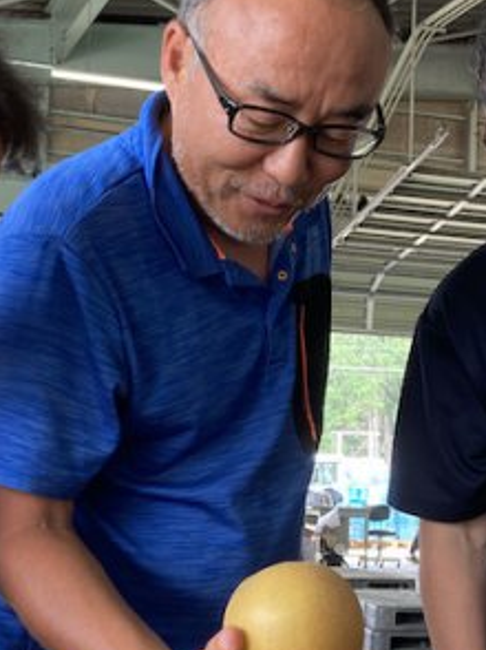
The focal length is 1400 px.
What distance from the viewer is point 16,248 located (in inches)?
59.4

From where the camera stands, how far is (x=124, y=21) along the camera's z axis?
10.5 metres

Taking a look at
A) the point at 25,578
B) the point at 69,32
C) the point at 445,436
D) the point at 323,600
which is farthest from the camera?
the point at 69,32

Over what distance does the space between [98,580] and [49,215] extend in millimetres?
416

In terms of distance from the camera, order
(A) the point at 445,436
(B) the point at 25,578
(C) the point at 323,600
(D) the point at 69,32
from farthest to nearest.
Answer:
(D) the point at 69,32 → (A) the point at 445,436 → (B) the point at 25,578 → (C) the point at 323,600

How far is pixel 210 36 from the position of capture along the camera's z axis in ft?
4.88

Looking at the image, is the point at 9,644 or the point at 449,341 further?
the point at 449,341

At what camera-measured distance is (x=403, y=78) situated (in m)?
10.0

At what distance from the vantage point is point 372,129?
1529mm

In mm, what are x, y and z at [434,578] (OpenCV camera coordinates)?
(277, 367, 2015)

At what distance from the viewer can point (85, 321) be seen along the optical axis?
4.88 ft

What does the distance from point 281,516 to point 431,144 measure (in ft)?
31.9

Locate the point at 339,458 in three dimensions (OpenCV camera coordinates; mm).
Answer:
(1425, 1984, 20659)

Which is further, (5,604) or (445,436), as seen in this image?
(445,436)

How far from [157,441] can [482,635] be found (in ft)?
2.31

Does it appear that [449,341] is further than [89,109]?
No

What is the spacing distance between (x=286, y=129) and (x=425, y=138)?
10.5m

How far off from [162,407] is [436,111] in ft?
34.6

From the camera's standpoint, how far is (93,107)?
11.5m

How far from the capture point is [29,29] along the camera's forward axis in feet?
33.0

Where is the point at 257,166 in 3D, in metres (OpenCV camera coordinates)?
(0.02, -0.17, 1.49)

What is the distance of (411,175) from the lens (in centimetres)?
1197

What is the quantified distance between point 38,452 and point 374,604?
21.2 feet
